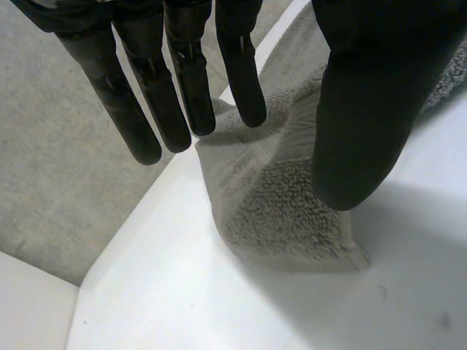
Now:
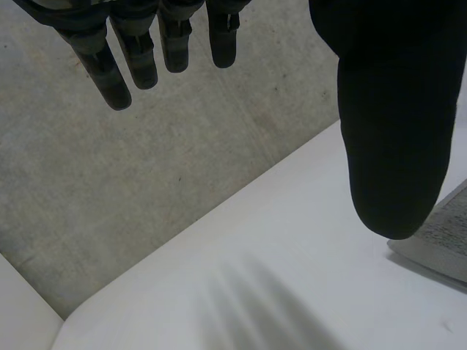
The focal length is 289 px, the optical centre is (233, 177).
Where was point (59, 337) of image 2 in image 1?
[79, 299]
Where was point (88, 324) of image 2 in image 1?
[99, 278]
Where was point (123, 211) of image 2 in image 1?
[95, 171]
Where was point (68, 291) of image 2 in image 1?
[73, 261]
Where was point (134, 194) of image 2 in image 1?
[99, 150]
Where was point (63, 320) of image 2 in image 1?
[78, 286]
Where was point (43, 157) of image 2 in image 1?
out of view
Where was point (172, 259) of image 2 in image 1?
[157, 196]
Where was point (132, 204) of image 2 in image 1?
[101, 161]
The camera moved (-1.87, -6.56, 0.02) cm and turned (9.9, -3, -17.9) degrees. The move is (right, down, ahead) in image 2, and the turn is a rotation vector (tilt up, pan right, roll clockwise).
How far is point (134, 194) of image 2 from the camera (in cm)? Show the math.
In image 1: (99, 150)
Lens distortion: small
Corrected for the turn = (99, 150) rotated by (-9.9, 3, 17.9) degrees = (125, 163)
Parallax in y = 163 - 194 = -31 px
Pixels from centre = 163 - 177 = -14 px
Depth = (focal length · move down - pixels from centre · move ahead) / parallax = (289 · (-6.56) - (-14) · 0.02) / (-31) = (-1895.84 - (-0.28)) / (-31) = -1895.56 / (-31) = 61.1 cm
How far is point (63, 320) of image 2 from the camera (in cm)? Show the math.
In image 1: (78, 286)
Lens distortion: small
Corrected for the turn = (78, 286) rotated by (-9.9, 3, 17.9) degrees = (53, 288)
Parallax in y = 288 - 320 = -32 px
Pixels from centre = 288 - 177 = 111 px
Depth = (focal length · move down - pixels from centre · move ahead) / parallax = (289 · (-6.56) - 111 · 0.02) / (-32) = (-1895.84 - 2.22) / (-32) = -1898.06 / (-32) = 59.3 cm
